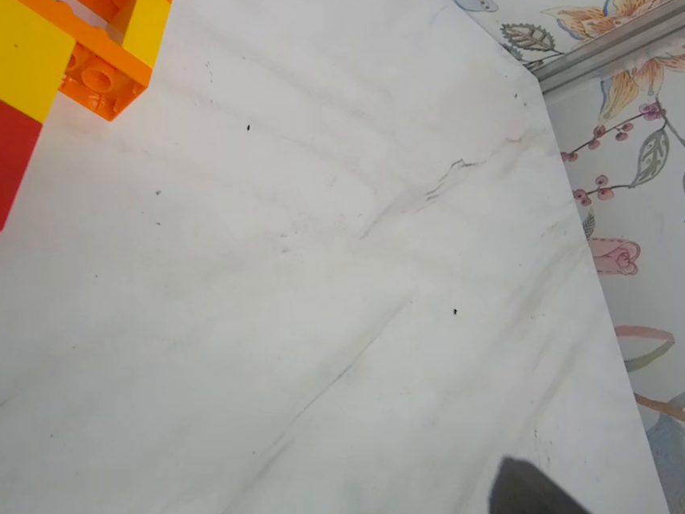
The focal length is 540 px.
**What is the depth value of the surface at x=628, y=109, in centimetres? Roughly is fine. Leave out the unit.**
79

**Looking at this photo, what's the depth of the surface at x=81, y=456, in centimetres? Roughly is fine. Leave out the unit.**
18

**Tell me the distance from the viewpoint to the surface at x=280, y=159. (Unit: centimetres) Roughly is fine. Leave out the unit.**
30

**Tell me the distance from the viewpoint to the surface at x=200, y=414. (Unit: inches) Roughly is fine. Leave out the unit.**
9

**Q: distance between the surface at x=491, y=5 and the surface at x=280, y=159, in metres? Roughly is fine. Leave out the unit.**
0.52

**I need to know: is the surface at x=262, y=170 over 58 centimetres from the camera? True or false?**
False.

